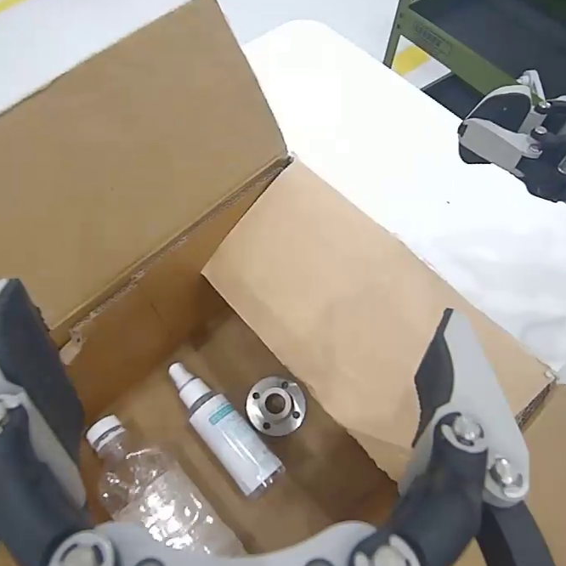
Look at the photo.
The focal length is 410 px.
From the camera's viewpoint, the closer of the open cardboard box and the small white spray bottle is the open cardboard box.
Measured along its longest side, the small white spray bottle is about 139 millimetres.
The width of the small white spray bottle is 40 millimetres.
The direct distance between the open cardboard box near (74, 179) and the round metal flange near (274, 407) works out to 258 millimetres.
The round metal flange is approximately 57 millimetres in width.
